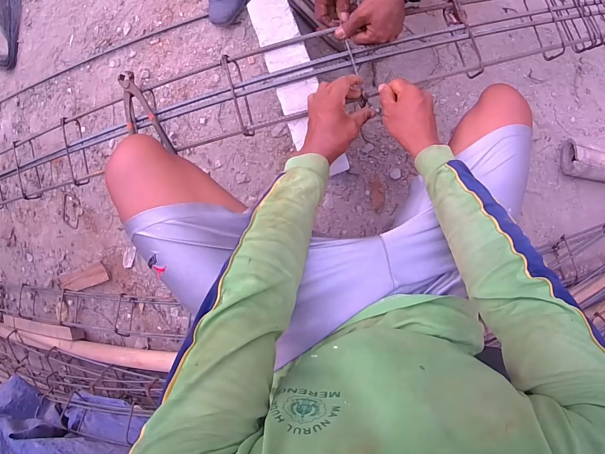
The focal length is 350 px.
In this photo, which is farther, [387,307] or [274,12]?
[274,12]

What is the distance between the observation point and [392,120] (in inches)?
18.33

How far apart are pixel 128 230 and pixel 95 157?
1.717 ft

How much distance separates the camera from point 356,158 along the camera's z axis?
73.3 centimetres

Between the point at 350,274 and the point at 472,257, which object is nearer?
the point at 472,257

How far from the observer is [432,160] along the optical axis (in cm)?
42.7

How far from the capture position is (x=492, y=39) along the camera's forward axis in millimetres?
642

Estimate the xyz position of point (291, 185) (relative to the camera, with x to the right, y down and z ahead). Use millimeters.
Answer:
(-14, -52, 439)

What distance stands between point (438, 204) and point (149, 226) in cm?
37.6

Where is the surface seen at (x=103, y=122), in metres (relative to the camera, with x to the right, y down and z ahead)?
(-0.546, -0.249, 0.813)

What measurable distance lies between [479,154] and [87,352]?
42.62 inches

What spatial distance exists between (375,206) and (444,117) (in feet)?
0.833

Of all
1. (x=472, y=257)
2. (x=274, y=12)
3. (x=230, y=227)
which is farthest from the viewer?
(x=274, y=12)

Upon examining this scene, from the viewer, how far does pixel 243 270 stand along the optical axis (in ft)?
1.211

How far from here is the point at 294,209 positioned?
0.433 meters

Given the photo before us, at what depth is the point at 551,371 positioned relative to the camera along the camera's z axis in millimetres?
239

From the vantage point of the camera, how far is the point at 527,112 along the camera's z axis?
47.0 cm

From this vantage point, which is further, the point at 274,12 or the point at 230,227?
the point at 274,12

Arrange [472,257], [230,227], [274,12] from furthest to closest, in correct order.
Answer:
[274,12], [230,227], [472,257]

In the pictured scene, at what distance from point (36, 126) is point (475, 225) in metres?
1.154

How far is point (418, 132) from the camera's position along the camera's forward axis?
448 mm

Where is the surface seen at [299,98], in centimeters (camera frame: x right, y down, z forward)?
(-0.5, -21.3, 56.1)

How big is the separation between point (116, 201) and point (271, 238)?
226mm
